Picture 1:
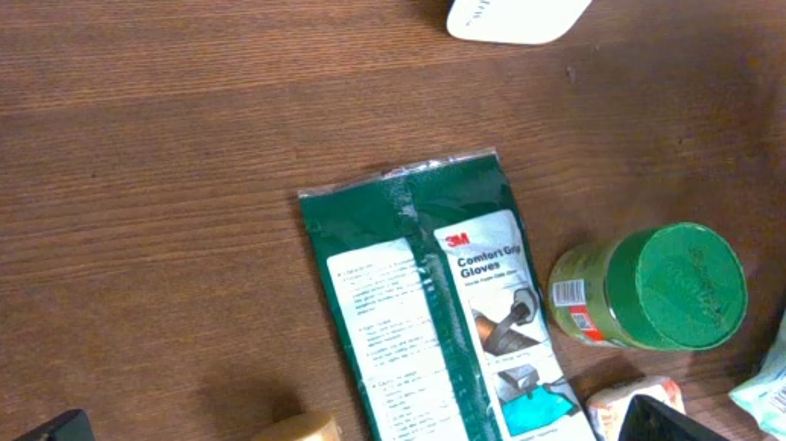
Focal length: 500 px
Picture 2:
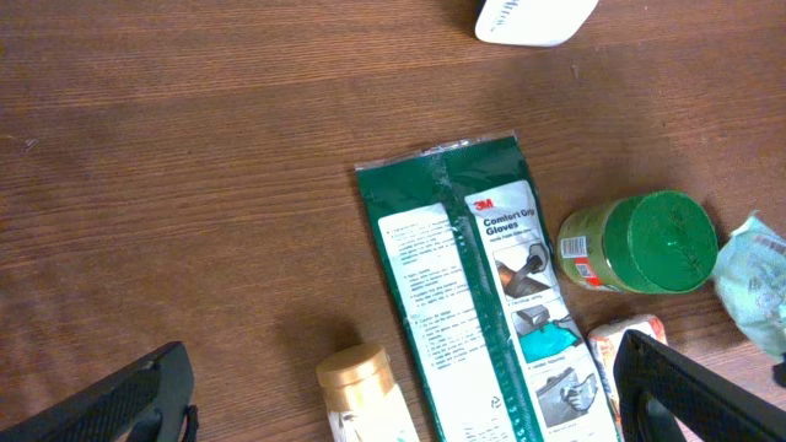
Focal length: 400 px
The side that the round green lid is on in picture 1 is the right.
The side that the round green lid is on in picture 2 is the right.
